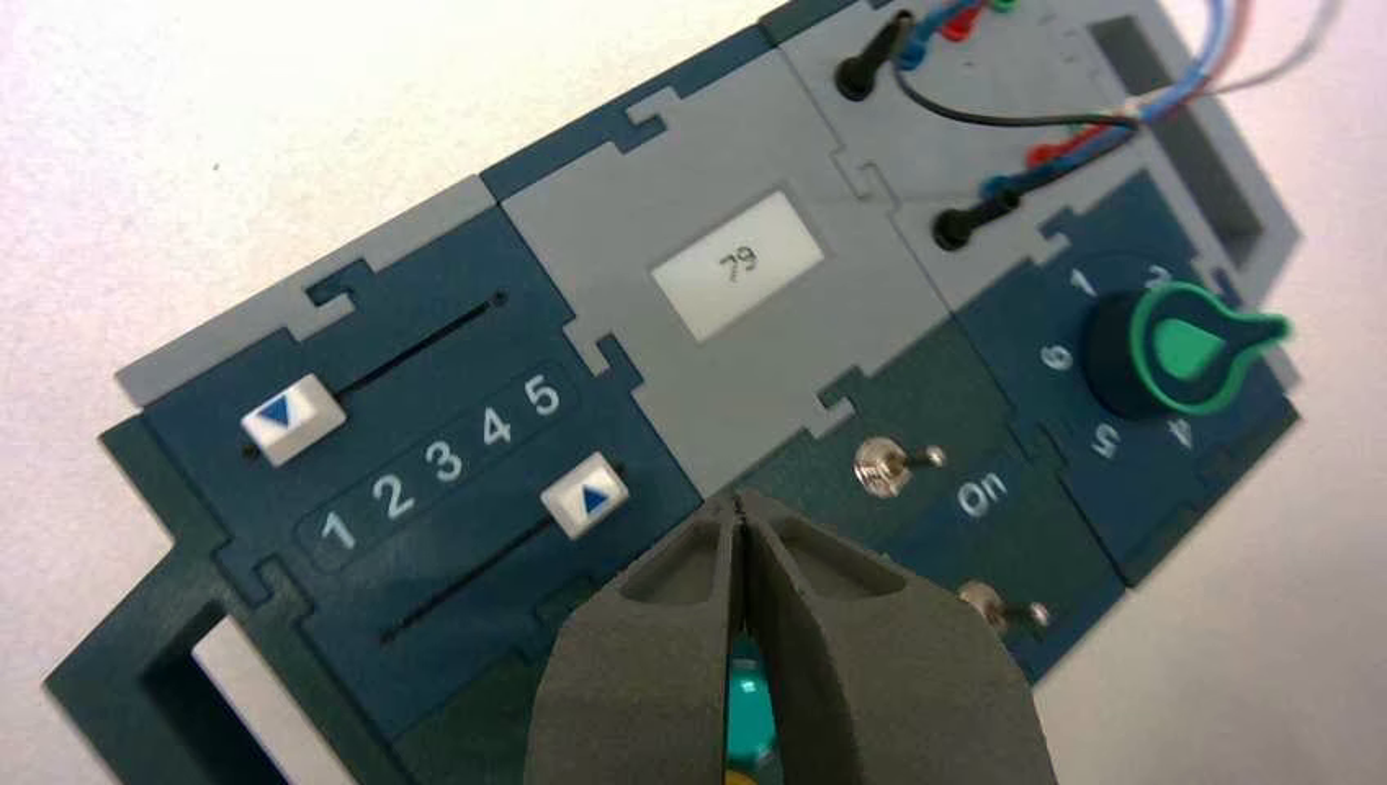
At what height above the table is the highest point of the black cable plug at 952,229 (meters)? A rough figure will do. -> ~0.11 meters.
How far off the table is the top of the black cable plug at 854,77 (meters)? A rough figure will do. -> ~0.11 meters.
